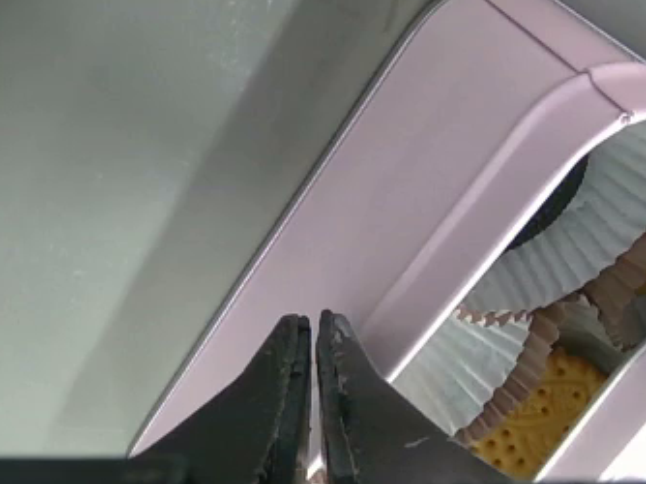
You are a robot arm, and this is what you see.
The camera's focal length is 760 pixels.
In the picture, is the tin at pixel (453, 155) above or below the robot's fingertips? The tin at pixel (453, 155) appears above the robot's fingertips in the picture.
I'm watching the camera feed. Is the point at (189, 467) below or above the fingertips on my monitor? In the picture, the point at (189, 467) is below the fingertips.
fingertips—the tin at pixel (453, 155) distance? The separation between the fingertips and the tin at pixel (453, 155) measures 43mm.
